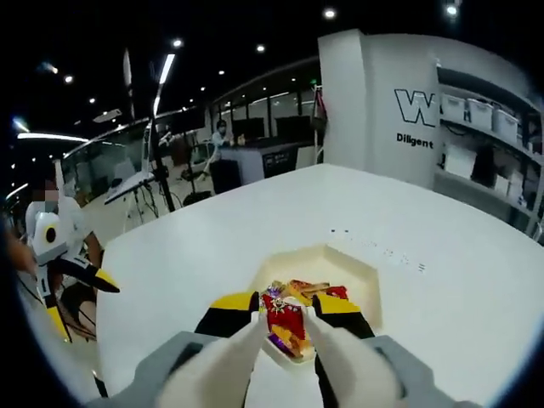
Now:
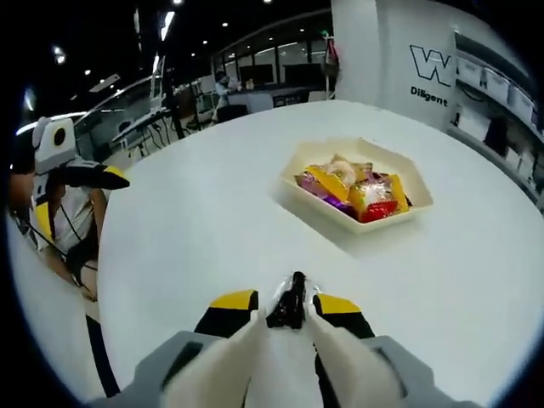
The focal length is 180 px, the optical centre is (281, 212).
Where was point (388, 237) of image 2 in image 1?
hidden
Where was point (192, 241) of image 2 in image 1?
hidden
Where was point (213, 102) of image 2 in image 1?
[208, 152]
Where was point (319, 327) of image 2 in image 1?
on the gripper
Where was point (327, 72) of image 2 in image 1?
[316, 126]
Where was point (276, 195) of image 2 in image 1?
hidden
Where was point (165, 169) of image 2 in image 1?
[149, 255]
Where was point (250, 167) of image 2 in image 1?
[221, 275]
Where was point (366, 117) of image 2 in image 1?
[347, 191]
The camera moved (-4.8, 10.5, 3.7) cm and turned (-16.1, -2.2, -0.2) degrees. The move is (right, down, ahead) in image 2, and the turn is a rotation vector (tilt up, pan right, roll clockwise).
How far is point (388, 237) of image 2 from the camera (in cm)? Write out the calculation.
In image 1: hidden, so can't triangulate
Estimated depth ≈ 17.3 cm
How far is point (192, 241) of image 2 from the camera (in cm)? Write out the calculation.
In image 1: hidden, so can't triangulate
Estimated depth ≈ 19.0 cm
